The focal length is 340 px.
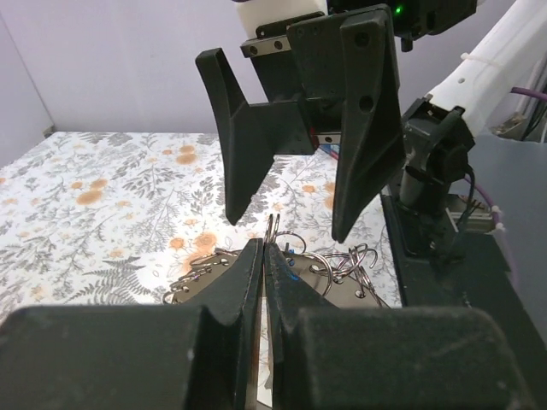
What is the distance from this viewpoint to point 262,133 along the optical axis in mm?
270

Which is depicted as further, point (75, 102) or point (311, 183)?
point (75, 102)

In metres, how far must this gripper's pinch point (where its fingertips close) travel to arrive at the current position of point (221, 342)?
0.11

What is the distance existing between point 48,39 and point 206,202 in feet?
1.71

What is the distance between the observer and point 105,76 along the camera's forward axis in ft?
2.35

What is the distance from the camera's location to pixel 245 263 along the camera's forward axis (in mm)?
111

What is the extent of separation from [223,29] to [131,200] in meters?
0.36

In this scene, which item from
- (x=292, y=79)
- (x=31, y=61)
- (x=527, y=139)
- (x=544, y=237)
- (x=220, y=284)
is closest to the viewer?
(x=220, y=284)

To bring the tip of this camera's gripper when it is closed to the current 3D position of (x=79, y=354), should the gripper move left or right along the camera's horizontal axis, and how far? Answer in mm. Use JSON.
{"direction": "left", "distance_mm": 16}

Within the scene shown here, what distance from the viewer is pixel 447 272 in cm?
39.0

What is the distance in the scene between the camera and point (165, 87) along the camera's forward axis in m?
0.71

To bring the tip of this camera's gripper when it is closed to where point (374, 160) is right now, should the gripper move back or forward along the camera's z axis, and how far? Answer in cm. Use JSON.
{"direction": "forward", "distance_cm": 6.0}

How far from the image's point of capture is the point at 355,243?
1.429 ft

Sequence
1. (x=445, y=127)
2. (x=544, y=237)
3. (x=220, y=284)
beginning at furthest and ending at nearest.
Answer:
(x=544, y=237), (x=445, y=127), (x=220, y=284)

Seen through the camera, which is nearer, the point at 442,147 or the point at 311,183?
the point at 442,147

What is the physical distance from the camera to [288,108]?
24.4cm

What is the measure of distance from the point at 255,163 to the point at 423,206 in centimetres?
29.1

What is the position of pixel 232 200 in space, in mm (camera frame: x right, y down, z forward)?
(-25, -6, 244)

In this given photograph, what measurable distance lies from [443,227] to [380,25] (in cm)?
34.5

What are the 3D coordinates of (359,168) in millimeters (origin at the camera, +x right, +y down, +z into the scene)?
(55, -24, 201)

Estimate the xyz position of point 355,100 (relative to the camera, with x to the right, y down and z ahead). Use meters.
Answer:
(0.049, -0.060, 0.187)

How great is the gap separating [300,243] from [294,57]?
269 mm

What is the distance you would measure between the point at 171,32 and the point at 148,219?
387mm

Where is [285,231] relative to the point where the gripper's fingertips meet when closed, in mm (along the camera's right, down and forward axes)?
(26, 14, 312)

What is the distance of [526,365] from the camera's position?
300 millimetres

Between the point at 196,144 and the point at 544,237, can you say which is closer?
the point at 544,237

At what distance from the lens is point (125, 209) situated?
20.49 inches
